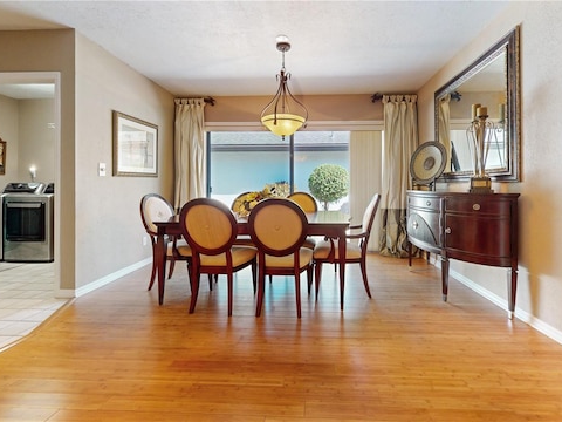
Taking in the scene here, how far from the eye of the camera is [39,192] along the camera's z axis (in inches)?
205

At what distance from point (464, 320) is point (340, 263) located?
1.03 metres

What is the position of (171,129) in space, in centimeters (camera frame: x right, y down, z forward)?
(-168, -126, 540)

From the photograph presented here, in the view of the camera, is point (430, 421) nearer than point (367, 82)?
Yes

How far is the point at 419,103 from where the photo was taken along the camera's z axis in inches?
192

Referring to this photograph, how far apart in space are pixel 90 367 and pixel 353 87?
4.43 metres

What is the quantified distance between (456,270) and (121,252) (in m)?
3.83

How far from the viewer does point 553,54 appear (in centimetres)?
212

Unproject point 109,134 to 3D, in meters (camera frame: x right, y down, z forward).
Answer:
(-1.84, -0.83, 3.80)

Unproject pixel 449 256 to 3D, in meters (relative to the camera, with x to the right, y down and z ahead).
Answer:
(1.39, 0.37, 2.73)

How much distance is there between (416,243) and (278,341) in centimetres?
192

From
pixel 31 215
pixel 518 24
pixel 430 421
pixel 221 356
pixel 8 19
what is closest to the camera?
pixel 430 421

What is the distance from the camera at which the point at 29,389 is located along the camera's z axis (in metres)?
1.76

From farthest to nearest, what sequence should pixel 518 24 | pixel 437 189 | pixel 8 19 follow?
pixel 437 189
pixel 8 19
pixel 518 24

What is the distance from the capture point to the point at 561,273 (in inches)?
80.5

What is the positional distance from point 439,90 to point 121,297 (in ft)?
13.6

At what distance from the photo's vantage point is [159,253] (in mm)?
2966

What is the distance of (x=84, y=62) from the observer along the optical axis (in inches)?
134

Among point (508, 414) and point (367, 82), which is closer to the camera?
point (508, 414)

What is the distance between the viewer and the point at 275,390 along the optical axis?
167cm

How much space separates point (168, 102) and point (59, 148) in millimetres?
2256

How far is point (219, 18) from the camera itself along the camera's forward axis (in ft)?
9.63
